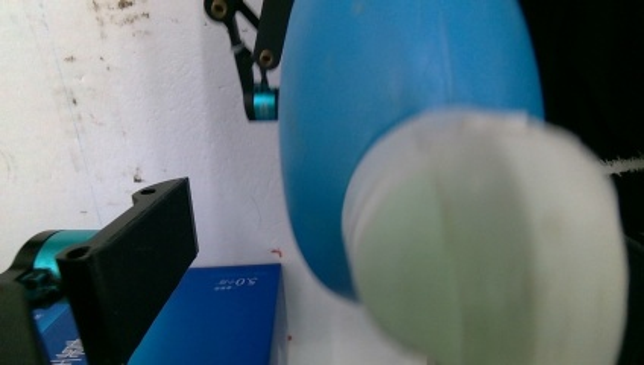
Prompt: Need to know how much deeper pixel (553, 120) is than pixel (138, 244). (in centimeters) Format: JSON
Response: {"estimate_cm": 23.1}

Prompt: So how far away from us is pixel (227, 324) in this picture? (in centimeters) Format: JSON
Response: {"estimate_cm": 22.7}

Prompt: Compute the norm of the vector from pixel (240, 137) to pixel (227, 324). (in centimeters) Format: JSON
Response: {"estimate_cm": 14.4}

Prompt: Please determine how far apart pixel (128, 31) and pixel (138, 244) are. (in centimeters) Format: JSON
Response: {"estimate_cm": 24.1}

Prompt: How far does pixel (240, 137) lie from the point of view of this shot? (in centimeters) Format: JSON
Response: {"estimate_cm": 27.5}

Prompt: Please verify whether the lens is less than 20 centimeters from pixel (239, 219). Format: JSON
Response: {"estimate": false}

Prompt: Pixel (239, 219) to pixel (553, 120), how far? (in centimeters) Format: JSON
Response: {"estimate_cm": 30.4}

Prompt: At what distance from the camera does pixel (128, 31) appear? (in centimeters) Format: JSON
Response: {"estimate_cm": 24.8}

